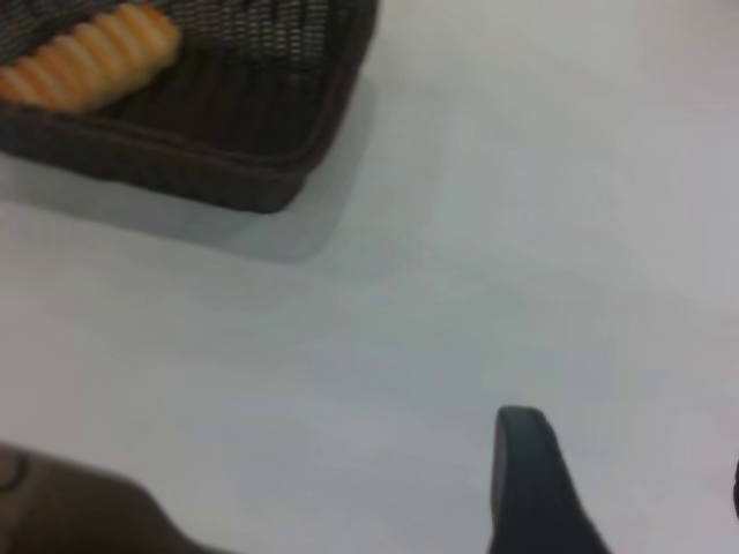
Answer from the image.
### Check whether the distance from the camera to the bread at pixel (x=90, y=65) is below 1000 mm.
Yep

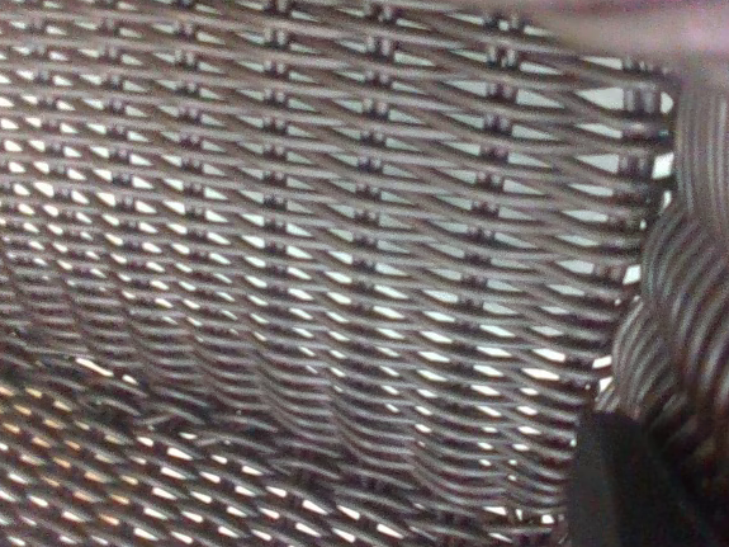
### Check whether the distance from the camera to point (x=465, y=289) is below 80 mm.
Nope

